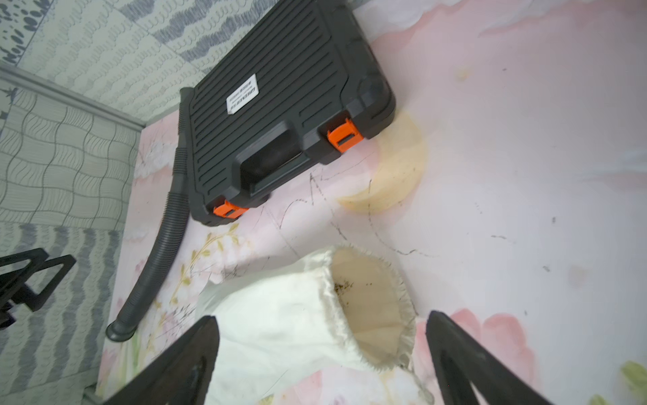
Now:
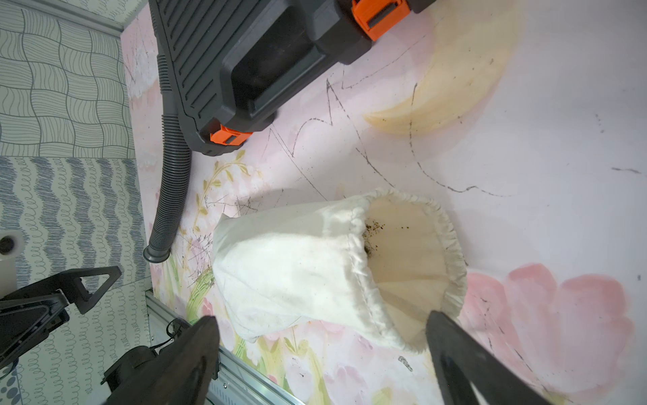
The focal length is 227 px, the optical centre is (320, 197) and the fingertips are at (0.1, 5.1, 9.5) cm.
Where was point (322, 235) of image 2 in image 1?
[304, 270]
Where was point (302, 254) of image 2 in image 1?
[288, 290]
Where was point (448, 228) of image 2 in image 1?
[399, 282]
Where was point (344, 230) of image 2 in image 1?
[319, 265]
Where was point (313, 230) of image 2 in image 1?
[297, 270]
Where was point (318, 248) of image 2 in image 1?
[301, 281]
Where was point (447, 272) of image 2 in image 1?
[401, 318]
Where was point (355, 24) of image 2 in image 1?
[329, 143]
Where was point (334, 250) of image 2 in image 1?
[312, 279]
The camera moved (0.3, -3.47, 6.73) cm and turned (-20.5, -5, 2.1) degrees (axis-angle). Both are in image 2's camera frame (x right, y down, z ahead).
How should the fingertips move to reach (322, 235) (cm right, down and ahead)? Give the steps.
Same point in image 1: (304, 270)
Lens distortion: small
Corrected for the turn = (304, 270) rotated by (20.5, 5, -2.1) degrees = (325, 186)
Disparity in y = 186 − 235 = -49 px
Pixels from centre = 186 − 197 = -11 px
Depth = (focal length × move down − pixels from centre × move ahead) ÷ disparity = (227 × (-3.47) − (-11) × 6.73) ÷ (-49) = (-787.69 − (-74.03)) ÷ (-49) = -713.66 ÷ (-49) = 14.6 cm
Right of the camera ≈ 0.2 cm
Down from the camera ≈ 2.2 cm
Offset = (right, down, depth) − fingertips = (0.2, 2.2, 14.6) − (0.1, 5.1, 9.5) = (0.1, -2.9, 5.1) cm
Between the fingers? no
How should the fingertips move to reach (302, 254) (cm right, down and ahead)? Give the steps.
Same point in image 1: (288, 290)
Lens distortion: small, but non-square pixels can throw off triangulation
Depth ≈ 15.3 cm
Right of the camera ≈ -1.2 cm
Down from the camera ≈ 3.6 cm
Offset = (right, down, depth) − fingertips = (-1.2, 3.6, 15.3) − (0.1, 5.1, 9.5) = (-1.3, -1.5, 5.8) cm
Between the fingers? no
